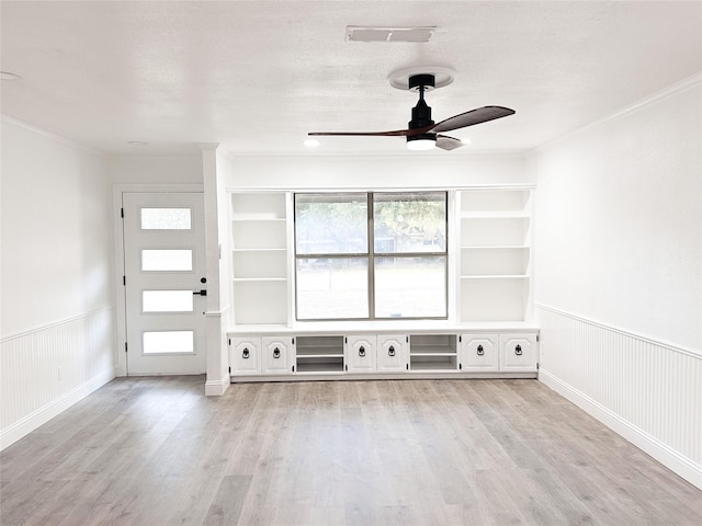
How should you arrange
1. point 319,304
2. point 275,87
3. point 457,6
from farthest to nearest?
1. point 319,304
2. point 275,87
3. point 457,6

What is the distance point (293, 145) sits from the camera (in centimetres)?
516

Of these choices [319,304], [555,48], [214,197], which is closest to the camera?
[555,48]

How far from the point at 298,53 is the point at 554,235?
3.61 metres

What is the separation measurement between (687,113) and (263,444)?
11.9 feet

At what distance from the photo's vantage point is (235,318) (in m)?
5.94

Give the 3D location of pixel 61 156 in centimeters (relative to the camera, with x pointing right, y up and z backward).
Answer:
(-264, 98, -476)

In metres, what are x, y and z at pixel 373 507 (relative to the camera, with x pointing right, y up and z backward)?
(0.13, -1.38, -2.93)

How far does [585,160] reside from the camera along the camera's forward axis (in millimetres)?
4551

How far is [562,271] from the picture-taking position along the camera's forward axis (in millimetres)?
5062

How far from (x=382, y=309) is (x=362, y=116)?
272 centimetres

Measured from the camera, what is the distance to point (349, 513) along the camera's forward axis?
2.87 m

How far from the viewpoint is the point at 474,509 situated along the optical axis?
9.53 feet

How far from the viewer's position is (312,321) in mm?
6023

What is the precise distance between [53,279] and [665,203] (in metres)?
4.86

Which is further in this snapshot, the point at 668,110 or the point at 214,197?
the point at 214,197

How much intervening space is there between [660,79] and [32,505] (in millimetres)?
4471

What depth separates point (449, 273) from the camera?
6023mm

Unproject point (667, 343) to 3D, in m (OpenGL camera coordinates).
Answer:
(2.09, -0.53, -3.44)

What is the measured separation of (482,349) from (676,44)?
3668mm

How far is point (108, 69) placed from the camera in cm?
281

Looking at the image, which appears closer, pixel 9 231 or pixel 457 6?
pixel 457 6

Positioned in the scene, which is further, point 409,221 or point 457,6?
point 409,221
